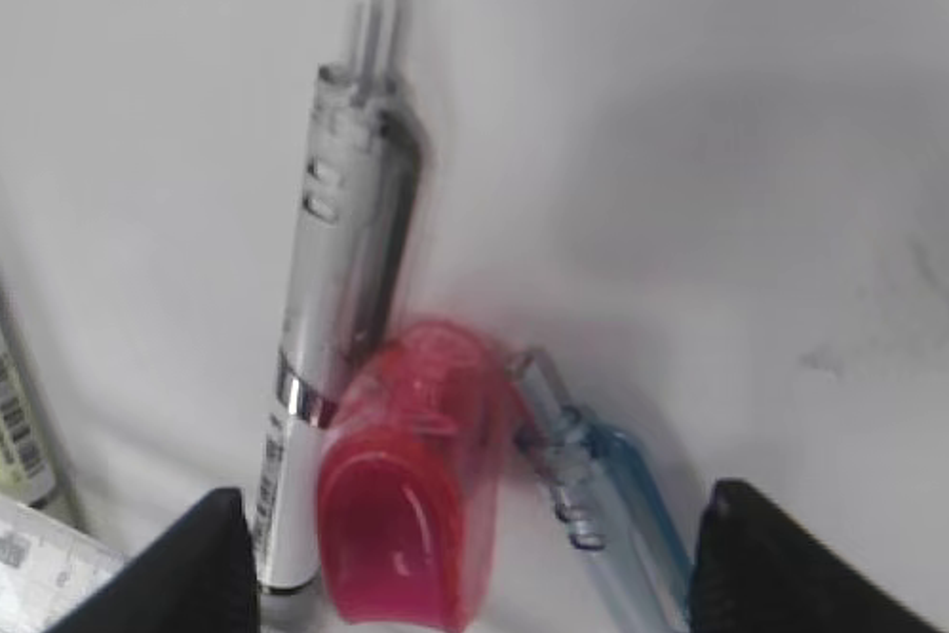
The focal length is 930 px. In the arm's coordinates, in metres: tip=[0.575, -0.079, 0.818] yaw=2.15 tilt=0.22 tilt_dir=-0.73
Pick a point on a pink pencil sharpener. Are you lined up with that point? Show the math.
Pink pencil sharpener: at (407, 500)
Going straight down, the gripper lands at: (468, 511)
Error right in the picture ~ -0.006 m
Error up in the picture ~ 0.006 m
Picture right, in the arm's axes = (cos(yaw), sin(yaw)) = (cos(2.15), sin(2.15)) = (-0.547, 0.837)
Picture up, in the arm's axes = (-sin(yaw), cos(yaw)) = (-0.837, -0.547)
Move = error right * picture right + error up * picture up = -0.006 * (-0.547, 0.837) + 0.006 * (-0.837, -0.547) = (-0.002, -0.008) m
New position = tip + move = (0.575, -0.079) + (-0.002, -0.008) = (0.573, -0.087) m
Distance to move = sqrt((-0.002)**2 + (-0.008)**2) = 0.008 m
Lined up (within 0.02 m)? 0.008 < 0.02, so yes
